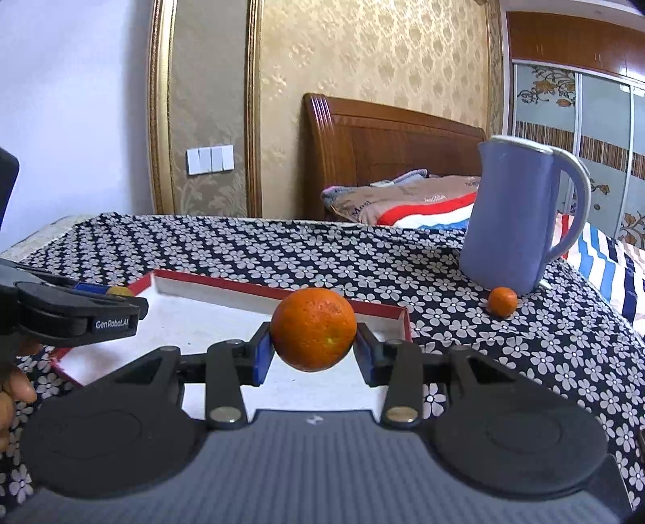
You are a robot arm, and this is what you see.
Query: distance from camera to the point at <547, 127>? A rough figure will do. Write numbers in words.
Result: Eight feet.
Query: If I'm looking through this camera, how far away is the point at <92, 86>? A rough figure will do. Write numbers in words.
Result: Two feet.
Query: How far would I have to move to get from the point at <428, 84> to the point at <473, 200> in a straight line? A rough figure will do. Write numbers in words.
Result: Three feet.
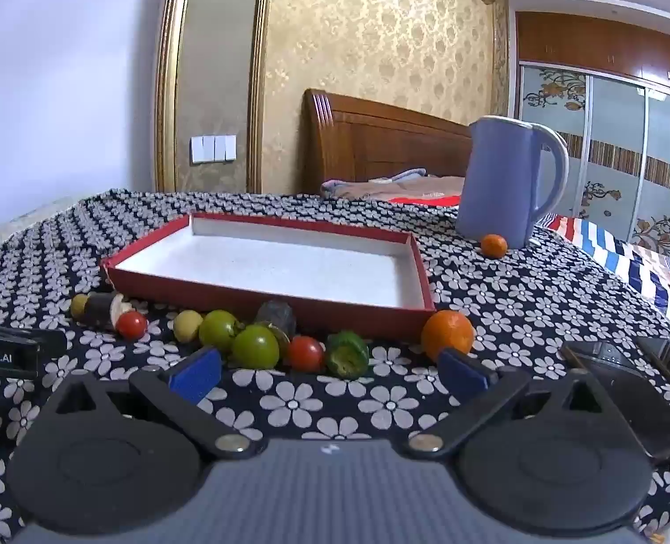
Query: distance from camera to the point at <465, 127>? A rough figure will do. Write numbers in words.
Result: Seven feet.
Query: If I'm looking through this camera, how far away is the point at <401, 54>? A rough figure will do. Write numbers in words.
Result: Five feet.
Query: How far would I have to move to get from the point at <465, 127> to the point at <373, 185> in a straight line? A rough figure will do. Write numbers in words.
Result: Four feet.
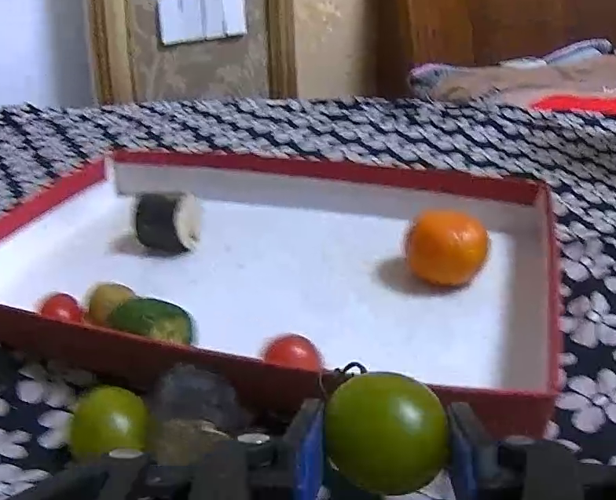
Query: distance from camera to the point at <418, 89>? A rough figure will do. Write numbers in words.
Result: Four feet.
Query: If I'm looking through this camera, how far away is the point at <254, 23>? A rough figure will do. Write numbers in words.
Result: Four feet.
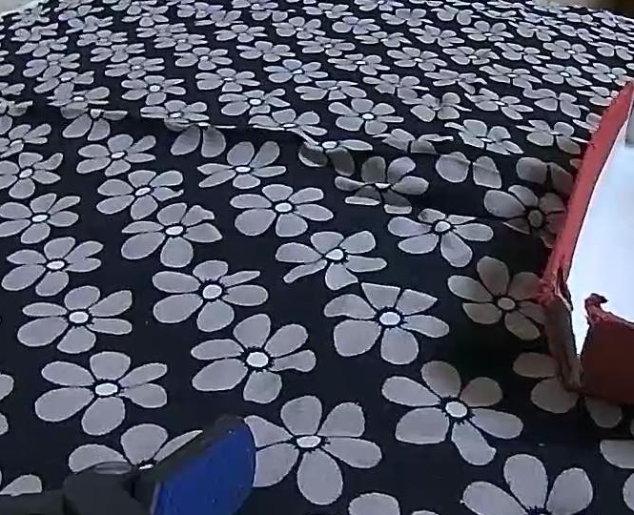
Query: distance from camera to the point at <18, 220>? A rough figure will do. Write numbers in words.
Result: One foot.
